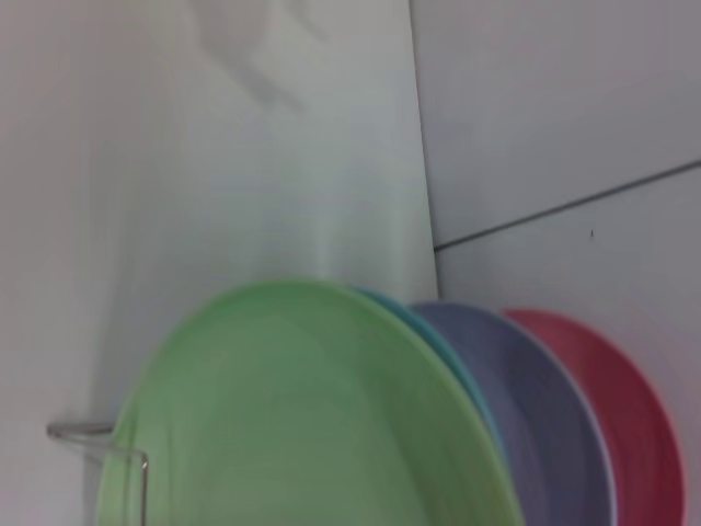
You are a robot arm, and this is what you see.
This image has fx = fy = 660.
Input: How far are the surface at 16,479 and the surface at 676,340 from each other?
Output: ~0.365 m.
Input: Tell me the distance from the viewpoint to the surface at 673,208.
Output: ~0.409 m.
Input: camera to the surface at 607,148 distance pls
Output: ~0.446 m.
Input: What is the distance between the camera and the surface at 676,340?
Output: ~0.401 m.
Input: Can you tell me which is farther away, the surface at 207,147 or the surface at 498,253?
Output: The surface at 498,253.
